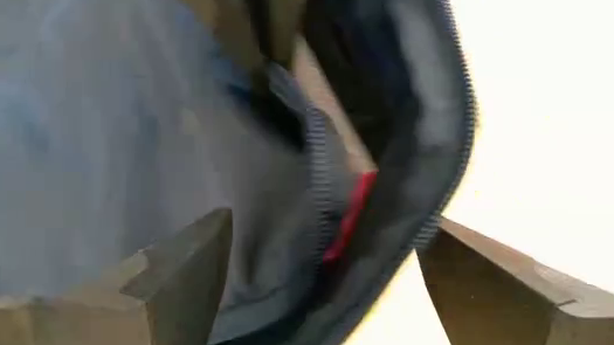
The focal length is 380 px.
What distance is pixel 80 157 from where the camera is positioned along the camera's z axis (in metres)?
0.182

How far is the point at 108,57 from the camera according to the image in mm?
199

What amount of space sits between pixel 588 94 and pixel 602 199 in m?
0.061

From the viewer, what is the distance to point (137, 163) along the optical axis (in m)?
0.182

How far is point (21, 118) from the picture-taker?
7.33 inches

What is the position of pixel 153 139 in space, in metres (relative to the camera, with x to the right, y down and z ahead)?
(-0.076, -0.016, 0.185)

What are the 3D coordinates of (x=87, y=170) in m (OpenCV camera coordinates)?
(-0.108, -0.001, 0.180)

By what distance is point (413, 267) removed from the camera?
182 millimetres

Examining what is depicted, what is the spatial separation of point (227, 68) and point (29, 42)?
115mm

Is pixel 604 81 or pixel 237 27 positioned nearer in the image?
pixel 237 27

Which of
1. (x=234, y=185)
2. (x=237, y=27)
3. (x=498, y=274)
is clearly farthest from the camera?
(x=234, y=185)

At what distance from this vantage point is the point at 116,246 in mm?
171

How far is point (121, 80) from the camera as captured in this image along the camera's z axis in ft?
0.640

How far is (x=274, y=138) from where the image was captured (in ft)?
0.573

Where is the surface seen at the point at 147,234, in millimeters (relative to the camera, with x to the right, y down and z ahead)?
(-73, 29, 172)

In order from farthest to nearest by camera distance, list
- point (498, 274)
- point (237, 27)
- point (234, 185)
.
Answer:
point (234, 185)
point (237, 27)
point (498, 274)

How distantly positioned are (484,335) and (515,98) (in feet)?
0.569

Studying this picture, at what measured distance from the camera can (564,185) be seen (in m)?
0.196

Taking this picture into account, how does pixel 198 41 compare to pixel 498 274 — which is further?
pixel 198 41

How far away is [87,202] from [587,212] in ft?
0.801

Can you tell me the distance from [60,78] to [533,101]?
0.847 feet

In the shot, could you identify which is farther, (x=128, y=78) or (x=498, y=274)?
(x=128, y=78)

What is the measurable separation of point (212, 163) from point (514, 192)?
15.0cm
